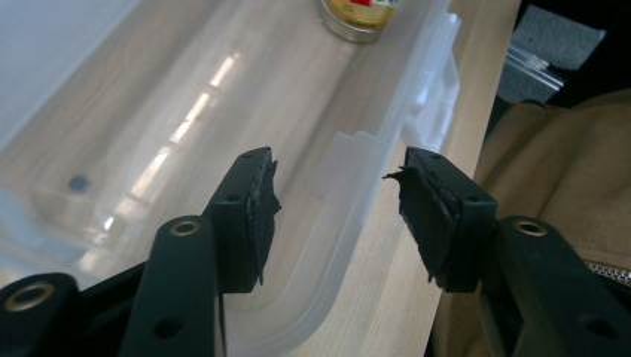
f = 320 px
> Let me know the depth of the spot at (x=511, y=76).
119.8 cm.
> Who is nearer to the camera, the spot at (x=536, y=69) or the spot at (x=124, y=26)?
The spot at (x=124, y=26).
> I'm wondering how far the spot at (x=536, y=69) is from the spot at (x=171, y=101).
140.9 cm.
